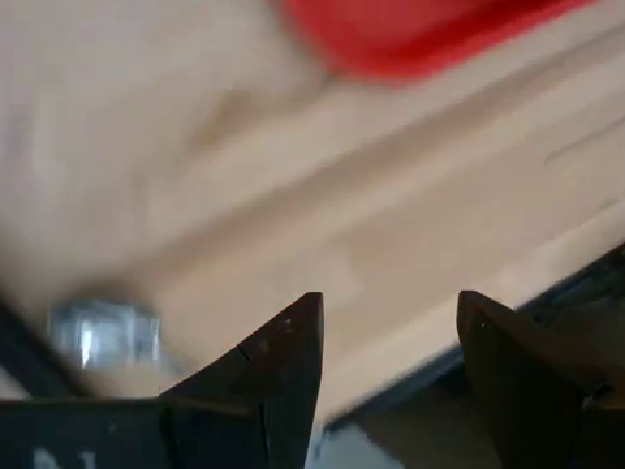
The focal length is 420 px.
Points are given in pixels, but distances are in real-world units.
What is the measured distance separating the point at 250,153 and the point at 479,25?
15.6 centimetres

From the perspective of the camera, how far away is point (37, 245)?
23.3cm

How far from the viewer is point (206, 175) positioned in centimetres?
24.3

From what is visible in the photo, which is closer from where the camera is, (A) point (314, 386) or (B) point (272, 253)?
(A) point (314, 386)

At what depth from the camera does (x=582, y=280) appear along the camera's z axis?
1.158 feet

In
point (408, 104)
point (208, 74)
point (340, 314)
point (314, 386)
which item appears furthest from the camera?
point (340, 314)

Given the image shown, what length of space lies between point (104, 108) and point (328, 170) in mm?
123

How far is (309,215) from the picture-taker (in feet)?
0.88

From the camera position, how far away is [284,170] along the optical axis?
25.3cm

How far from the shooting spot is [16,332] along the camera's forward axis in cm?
23.8

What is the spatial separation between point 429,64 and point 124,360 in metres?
0.25

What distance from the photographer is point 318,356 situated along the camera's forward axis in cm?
9.8

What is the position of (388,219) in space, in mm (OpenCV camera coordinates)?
(52, -10, 282)

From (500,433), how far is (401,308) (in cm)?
23.5

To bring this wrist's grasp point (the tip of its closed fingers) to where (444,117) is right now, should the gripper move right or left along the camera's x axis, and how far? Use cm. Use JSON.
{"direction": "right", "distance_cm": 6.6}

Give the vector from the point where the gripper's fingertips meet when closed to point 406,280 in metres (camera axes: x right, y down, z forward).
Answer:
(0.049, 0.013, 0.194)

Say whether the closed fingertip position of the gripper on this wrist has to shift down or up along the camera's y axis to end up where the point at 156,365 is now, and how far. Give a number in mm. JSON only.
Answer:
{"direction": "down", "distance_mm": 62}

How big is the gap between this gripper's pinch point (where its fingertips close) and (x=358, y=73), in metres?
0.16

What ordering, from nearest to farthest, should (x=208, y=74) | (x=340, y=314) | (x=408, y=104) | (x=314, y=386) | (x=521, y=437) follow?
1. (x=521, y=437)
2. (x=314, y=386)
3. (x=208, y=74)
4. (x=408, y=104)
5. (x=340, y=314)

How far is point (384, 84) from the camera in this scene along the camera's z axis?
25.1 centimetres

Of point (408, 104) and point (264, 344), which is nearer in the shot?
point (264, 344)

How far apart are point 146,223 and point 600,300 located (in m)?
0.37

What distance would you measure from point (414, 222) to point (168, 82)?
173 millimetres

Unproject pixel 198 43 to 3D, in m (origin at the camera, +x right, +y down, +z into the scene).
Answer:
(-0.058, -0.097, 0.221)

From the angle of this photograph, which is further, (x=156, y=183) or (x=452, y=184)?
(x=452, y=184)

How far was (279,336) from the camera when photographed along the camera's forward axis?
0.255 feet

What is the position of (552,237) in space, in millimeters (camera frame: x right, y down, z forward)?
(196, 3, 327)
